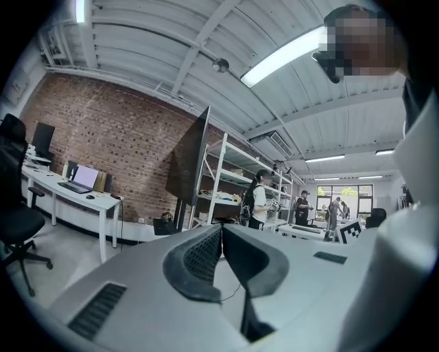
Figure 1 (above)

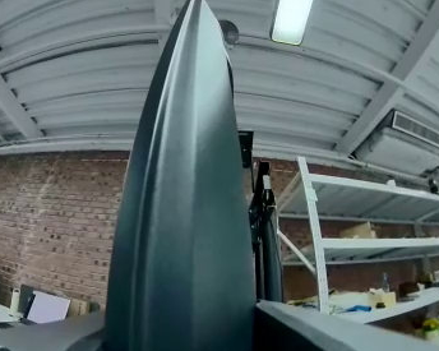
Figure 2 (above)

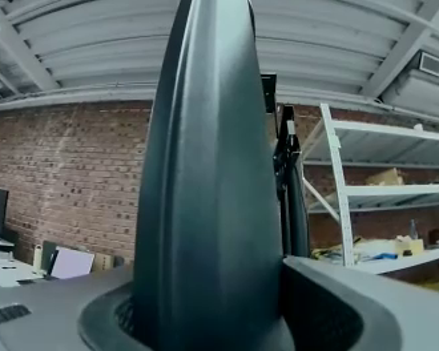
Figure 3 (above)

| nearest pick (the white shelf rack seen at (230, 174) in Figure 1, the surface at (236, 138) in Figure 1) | The white shelf rack seen at (230, 174) in Figure 1 |
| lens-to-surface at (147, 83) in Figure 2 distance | 1.78 m |
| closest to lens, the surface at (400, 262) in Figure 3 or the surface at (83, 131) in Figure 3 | The surface at (400, 262) in Figure 3 |
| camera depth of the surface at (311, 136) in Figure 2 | 2.27 m |
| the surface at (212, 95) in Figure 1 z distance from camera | 1.77 m |
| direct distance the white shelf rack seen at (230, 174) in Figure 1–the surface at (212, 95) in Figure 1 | 1.62 m |
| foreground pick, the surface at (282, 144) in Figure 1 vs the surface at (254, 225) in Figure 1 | The surface at (254, 225) in Figure 1 |
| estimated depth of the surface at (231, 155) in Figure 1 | 1.94 m |
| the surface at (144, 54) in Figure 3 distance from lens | 1.86 m |
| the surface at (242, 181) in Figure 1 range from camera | 1.86 m |
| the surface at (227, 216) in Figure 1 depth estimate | 2.16 m |
